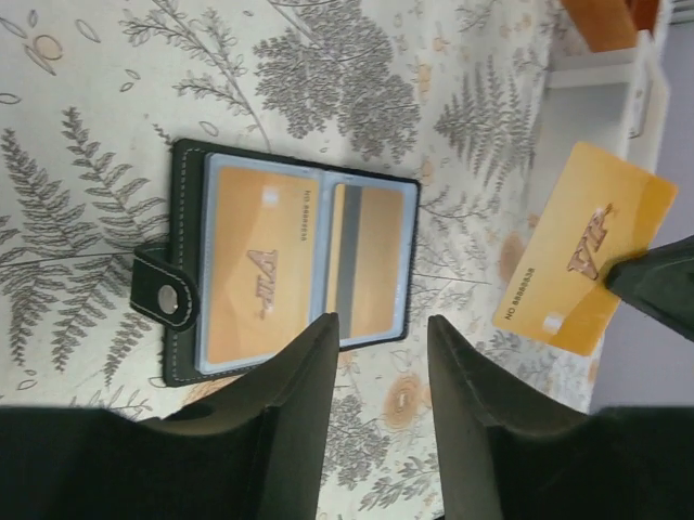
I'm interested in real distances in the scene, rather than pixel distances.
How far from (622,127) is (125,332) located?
1.249 feet

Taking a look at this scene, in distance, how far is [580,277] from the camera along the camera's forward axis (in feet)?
0.633

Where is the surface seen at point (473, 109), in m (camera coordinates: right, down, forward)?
(0.093, -0.110, 0.336)

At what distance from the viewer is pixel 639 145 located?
0.414 metres

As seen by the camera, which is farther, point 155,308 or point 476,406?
point 155,308

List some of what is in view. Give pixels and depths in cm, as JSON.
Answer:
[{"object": "small white tray", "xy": [591, 119], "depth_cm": 38.1}, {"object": "holder", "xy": [184, 217], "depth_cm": 19.4}]

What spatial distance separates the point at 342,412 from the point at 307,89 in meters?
0.185

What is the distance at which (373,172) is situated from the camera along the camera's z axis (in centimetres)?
26.9

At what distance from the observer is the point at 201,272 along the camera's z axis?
0.654ft

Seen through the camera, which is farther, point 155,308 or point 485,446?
point 155,308

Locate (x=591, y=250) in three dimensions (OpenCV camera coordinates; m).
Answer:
(0.105, -0.004, 0.190)

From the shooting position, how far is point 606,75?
1.225 ft

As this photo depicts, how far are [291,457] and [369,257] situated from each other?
19.1cm

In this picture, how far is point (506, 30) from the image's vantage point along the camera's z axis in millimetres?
354

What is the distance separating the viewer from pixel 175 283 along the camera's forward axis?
15.8cm

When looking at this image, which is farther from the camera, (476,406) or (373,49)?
(373,49)

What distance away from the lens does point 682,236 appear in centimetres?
66.2

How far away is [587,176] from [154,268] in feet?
0.550
